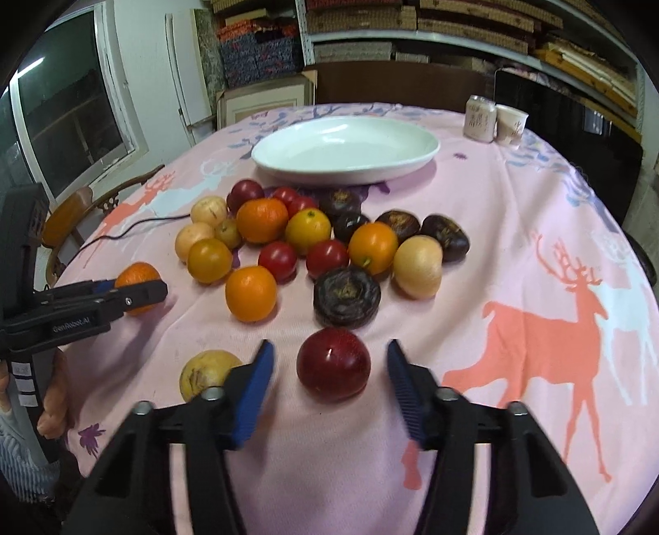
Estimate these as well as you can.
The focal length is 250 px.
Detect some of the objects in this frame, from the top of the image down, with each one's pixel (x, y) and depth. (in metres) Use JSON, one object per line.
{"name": "picture frame", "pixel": [233, 105], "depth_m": 1.147}
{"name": "white can", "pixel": [480, 116], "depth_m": 0.343}
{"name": "white paper cup", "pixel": [511, 121], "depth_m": 0.323}
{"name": "white oval plate", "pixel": [341, 150], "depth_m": 0.340}
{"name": "red cherry tomato", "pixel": [244, 190], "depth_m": 0.233}
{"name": "red cherry tomato", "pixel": [286, 194], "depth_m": 0.230}
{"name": "red cherry tomato", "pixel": [300, 203], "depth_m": 0.219}
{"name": "red cherry tomato", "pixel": [323, 257], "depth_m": 0.175}
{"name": "red cherry tomato", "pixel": [280, 258], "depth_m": 0.178}
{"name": "red cherry tomato", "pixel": [333, 364], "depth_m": 0.114}
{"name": "yellow potato", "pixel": [209, 368], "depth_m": 0.111}

